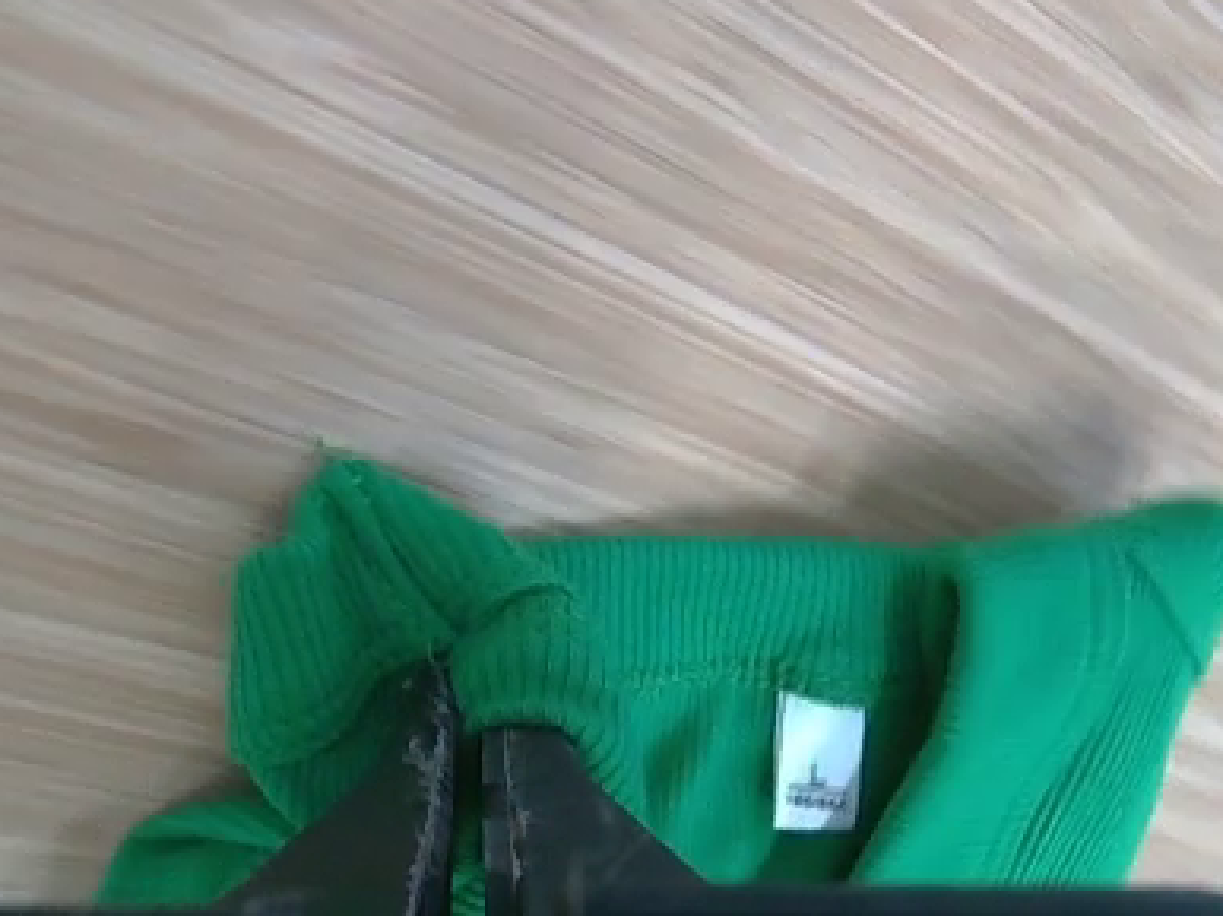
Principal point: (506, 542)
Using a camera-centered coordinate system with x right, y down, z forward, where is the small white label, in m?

(0.043, 0.032, 0.173)

